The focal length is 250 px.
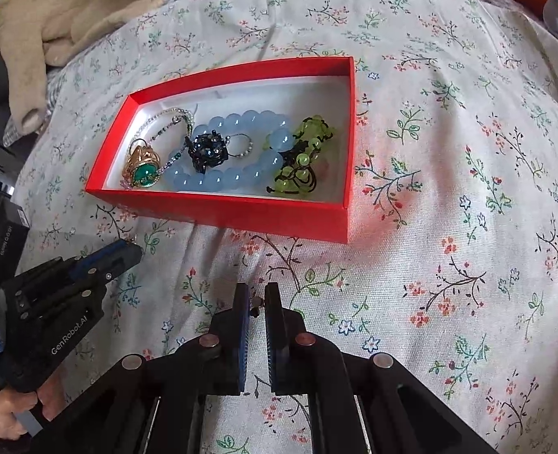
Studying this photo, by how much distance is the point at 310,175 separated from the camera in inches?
4.36

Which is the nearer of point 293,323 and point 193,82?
point 293,323

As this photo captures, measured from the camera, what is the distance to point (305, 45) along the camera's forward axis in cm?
21.2

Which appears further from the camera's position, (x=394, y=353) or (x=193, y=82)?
(x=193, y=82)

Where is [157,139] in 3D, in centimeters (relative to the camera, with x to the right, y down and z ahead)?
(-9.1, -6.7, 16.7)

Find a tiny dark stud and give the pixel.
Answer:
[255, 309]

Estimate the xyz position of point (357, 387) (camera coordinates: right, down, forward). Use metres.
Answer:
(0.025, 0.049, 0.063)

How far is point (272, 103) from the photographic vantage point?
13.8 centimetres

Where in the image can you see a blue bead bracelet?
(224, 183)

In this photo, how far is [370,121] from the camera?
16.3cm

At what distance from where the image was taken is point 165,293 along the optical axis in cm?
16.2

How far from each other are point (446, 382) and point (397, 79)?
223 millimetres

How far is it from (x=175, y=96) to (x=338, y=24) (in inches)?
9.21

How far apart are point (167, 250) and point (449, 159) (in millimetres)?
212

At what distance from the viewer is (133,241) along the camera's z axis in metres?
0.182

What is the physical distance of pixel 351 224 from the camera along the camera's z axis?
5.74 inches

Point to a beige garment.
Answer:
(60,11)

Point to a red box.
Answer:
[224,212]

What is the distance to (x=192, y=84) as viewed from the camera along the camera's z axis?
0.153 m

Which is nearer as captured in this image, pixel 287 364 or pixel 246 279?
pixel 287 364

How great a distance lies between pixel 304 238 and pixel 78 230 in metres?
0.225
